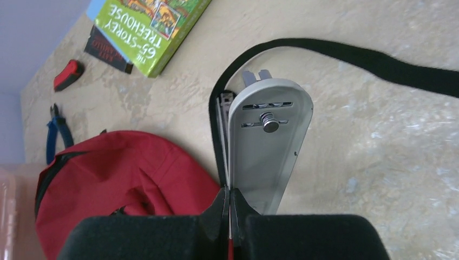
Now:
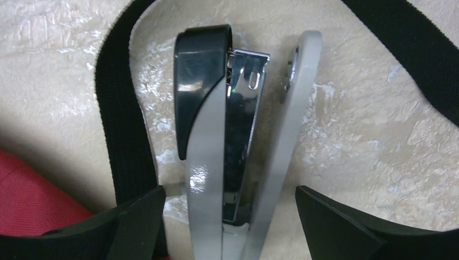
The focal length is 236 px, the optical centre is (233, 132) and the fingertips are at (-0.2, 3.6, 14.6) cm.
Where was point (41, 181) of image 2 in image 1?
[191, 161]
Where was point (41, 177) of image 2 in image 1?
[191, 159]
